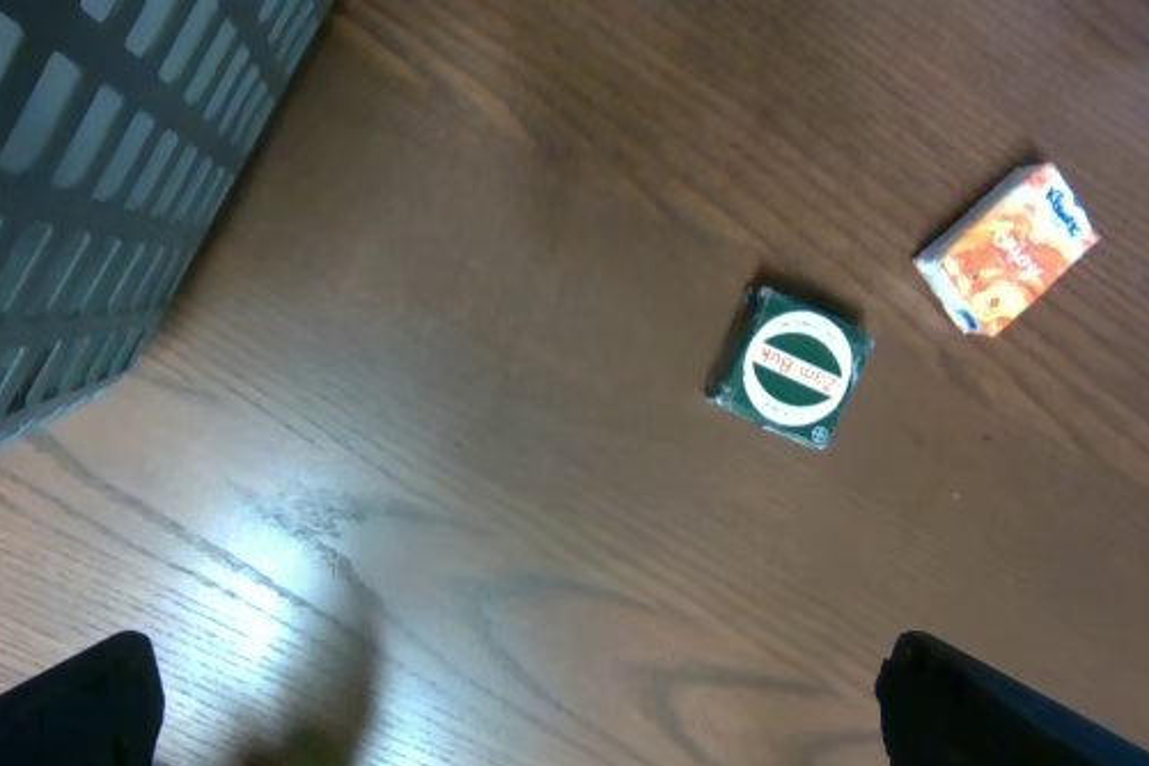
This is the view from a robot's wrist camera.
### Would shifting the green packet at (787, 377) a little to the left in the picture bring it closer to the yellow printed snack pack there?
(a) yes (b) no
b

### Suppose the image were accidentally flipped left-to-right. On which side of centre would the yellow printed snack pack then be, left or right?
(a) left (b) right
a

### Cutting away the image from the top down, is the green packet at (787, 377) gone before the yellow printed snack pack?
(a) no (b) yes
a

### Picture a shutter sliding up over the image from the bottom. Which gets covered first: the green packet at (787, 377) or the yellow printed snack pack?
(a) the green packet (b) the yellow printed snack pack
a

